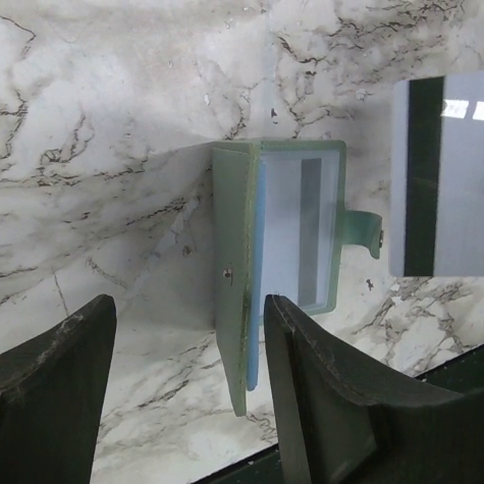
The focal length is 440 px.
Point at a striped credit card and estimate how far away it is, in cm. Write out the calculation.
Pixel: (471, 118)
Endpoints: (470, 275), (475, 72)
Apparent size = √((475 − 470)² + (275 − 72)²) = 203 px
Physical size ≈ 8.2 cm
Depth = focal length × physical size / apparent size = 440 × 8.2 / 203 = 17.8 cm
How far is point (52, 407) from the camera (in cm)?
8.6
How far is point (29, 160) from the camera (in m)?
0.183
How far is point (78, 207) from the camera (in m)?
0.197
